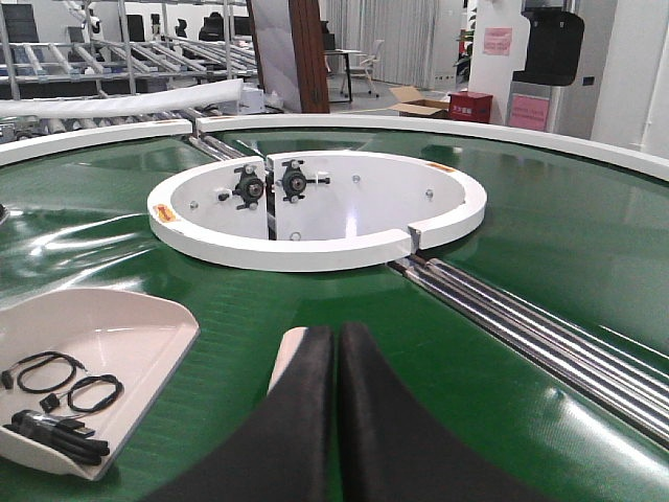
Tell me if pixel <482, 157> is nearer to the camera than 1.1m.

No

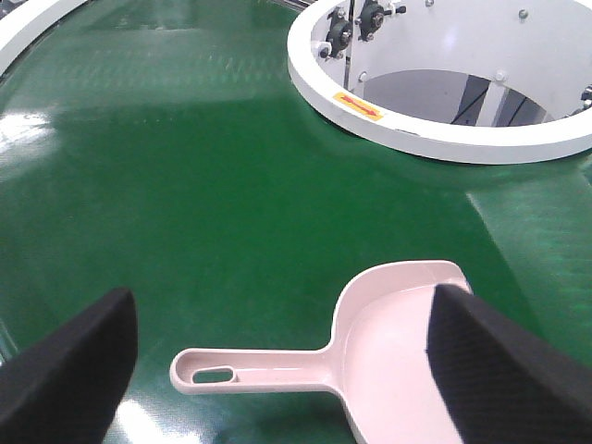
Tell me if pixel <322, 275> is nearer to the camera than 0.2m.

No

